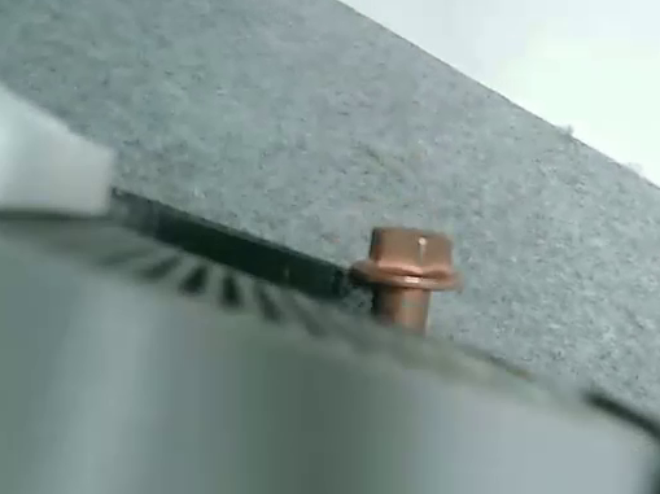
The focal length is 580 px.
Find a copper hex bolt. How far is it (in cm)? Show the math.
Location: (409, 265)
Edge pixels: (392, 322), (419, 231)
Size in pixels = √((419 − 392)² + (322 − 231)²) = 95 px
Actual size ≈ 1.8 cm
Distance = focal length × actual size / size in pixels = 580 × 1.8 / 95 = 11.0 cm
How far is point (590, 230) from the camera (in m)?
0.389
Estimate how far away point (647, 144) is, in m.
0.454
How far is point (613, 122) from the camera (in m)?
0.464
